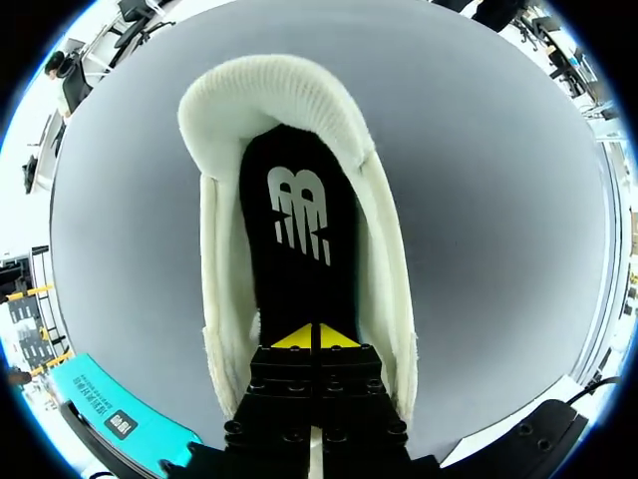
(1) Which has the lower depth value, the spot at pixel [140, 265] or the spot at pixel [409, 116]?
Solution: The spot at pixel [409, 116].
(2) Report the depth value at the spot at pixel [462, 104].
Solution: 0.134 metres.
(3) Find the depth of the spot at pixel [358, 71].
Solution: 0.140 metres.
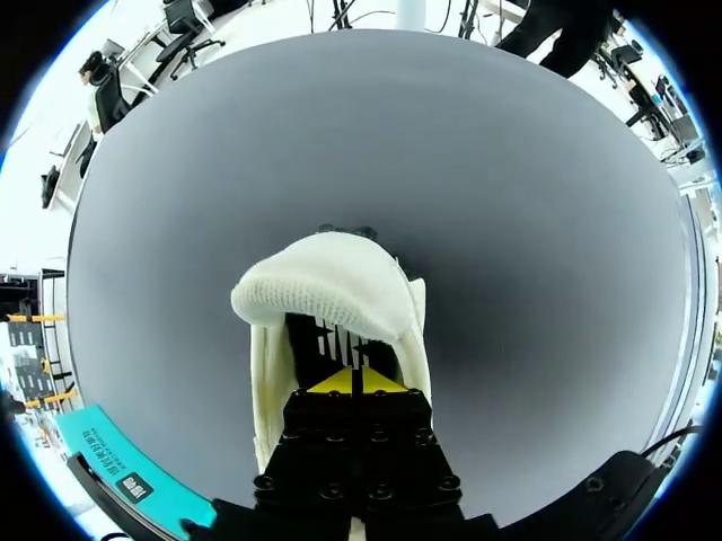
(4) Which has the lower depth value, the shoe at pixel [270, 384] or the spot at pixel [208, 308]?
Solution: The shoe at pixel [270, 384].
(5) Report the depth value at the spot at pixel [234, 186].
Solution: 0.188 metres.
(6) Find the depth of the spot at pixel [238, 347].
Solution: 0.176 metres.
